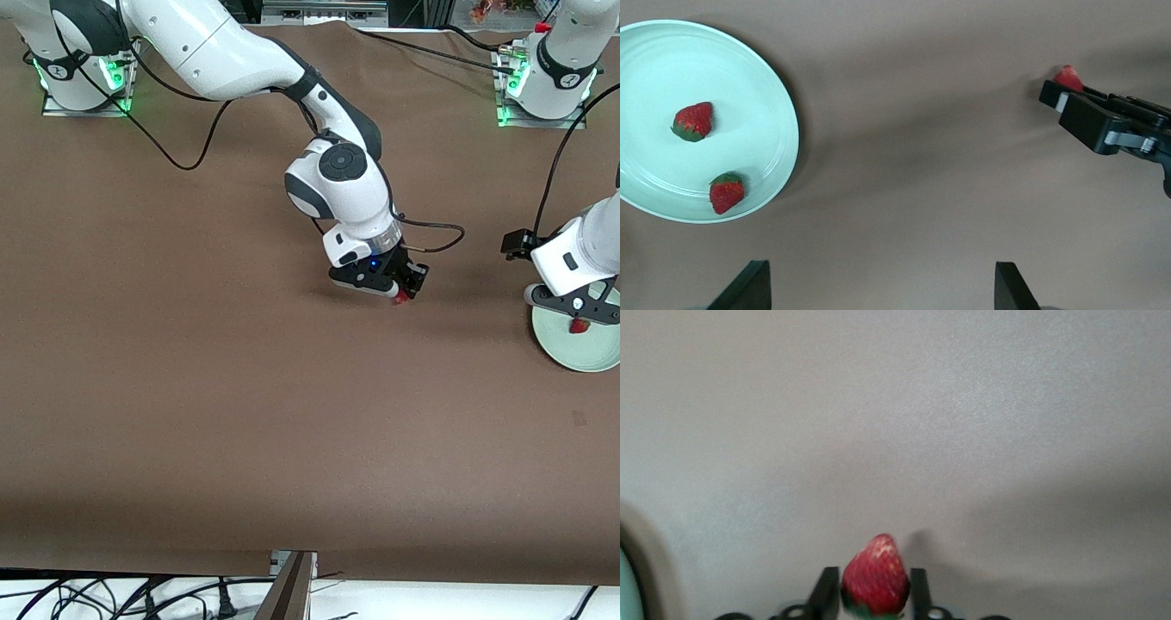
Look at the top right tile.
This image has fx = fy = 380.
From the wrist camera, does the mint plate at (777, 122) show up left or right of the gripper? Left
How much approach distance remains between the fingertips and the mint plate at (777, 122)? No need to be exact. 8 inches
